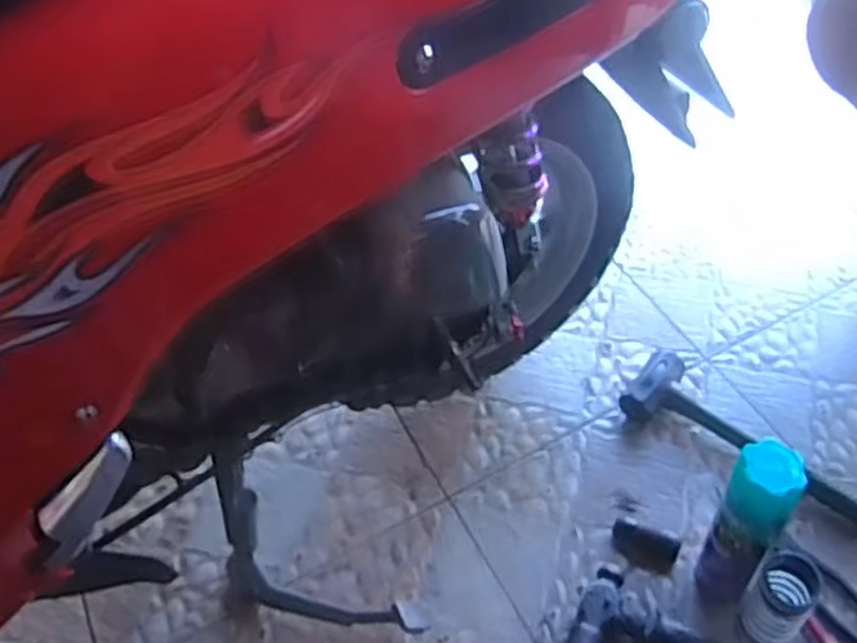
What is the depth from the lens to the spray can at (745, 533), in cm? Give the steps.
Edge pixels: (784, 444), (710, 606)
Real span across the view ≈ 18.1 cm
Span in pixels = √((784 - 710)² + (606 - 444)²) = 178 px
Focal length ≈ 830 px
Distance from the camera = focal length × real span / span in pixels = 830 × 18.1 / 178 = 84.4 cm
